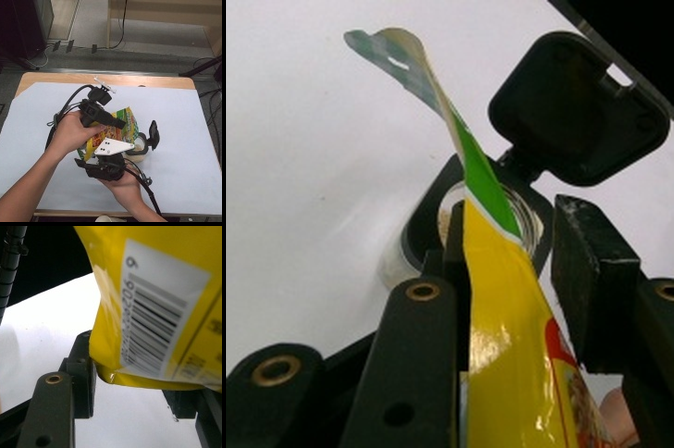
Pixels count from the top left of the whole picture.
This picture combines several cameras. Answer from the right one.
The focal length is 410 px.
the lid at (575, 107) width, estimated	0.072 meters.
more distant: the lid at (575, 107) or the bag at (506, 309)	The lid.
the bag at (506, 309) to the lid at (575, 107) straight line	0.132 meters.
